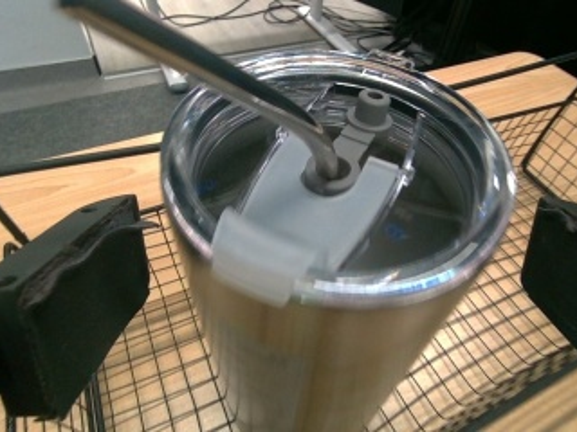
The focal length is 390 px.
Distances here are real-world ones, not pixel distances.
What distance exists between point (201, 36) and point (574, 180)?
184.8 centimetres

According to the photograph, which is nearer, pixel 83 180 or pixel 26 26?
pixel 83 180

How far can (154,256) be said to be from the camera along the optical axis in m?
0.27

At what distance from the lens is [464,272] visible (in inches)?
3.01

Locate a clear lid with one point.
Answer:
(433, 225)

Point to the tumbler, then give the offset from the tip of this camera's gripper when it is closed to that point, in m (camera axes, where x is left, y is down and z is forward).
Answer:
(325, 342), offset (0.008, 0.019, -0.031)

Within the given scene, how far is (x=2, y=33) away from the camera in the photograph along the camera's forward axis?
1.35 metres

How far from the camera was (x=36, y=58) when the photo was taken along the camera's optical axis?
1.45 m

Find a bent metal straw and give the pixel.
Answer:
[197,63]

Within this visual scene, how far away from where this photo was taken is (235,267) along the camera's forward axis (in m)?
0.07

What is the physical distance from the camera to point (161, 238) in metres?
0.28

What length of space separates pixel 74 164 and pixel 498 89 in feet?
1.44

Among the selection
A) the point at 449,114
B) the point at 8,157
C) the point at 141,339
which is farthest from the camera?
the point at 8,157

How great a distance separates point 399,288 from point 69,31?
171.4 cm

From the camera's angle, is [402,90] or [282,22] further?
[282,22]

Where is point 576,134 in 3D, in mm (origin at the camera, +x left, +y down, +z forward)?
(-292, -83, 379)

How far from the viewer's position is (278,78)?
10.4 cm

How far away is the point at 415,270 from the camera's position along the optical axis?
7.4cm

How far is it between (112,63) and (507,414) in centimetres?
176.9

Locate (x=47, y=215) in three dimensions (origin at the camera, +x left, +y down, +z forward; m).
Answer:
(0.174, -0.001, 0.292)
